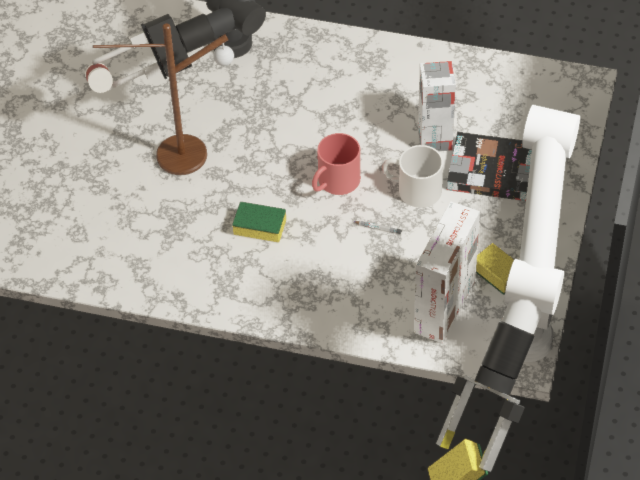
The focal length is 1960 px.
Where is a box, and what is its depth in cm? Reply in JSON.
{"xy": [436, 105], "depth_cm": 388.7}
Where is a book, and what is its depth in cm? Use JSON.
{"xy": [489, 166], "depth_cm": 393.9}
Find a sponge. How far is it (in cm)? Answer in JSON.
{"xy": [459, 463], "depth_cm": 311.7}
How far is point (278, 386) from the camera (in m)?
4.646
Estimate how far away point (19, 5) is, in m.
4.279
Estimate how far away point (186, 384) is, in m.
4.655
